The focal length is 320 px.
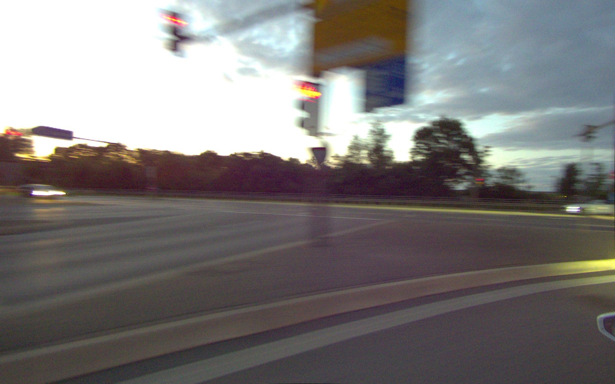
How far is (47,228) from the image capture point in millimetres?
11501

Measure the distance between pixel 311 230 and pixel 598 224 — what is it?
15.3 m

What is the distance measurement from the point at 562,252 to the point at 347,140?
43350mm

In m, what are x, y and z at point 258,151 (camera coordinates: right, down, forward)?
(-9.08, -7.23, 55.25)

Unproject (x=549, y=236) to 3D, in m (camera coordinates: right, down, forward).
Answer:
(7.51, 1.26, 9.86)

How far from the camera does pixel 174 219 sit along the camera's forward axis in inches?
612

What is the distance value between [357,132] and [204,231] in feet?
141

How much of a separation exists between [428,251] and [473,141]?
40253 millimetres

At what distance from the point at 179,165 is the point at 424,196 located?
45021 mm

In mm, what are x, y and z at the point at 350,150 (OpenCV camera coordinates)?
(6346, -6438, 48745)

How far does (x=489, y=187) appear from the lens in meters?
46.4

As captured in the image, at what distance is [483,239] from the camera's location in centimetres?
877

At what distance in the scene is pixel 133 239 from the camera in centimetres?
907

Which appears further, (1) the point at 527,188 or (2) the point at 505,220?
(1) the point at 527,188

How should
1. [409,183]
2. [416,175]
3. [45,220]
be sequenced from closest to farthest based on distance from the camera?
1. [45,220]
2. [416,175]
3. [409,183]

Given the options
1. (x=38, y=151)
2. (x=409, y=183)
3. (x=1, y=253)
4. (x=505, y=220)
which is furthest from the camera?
(x=38, y=151)

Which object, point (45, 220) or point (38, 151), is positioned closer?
point (45, 220)

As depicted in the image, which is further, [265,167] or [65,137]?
[265,167]

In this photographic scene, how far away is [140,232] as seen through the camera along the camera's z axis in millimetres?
10618

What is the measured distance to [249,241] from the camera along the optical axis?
8914 millimetres

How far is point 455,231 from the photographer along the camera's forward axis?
34.3 feet

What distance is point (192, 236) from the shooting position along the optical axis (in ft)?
31.9

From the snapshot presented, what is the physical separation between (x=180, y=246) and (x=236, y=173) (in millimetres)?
45656
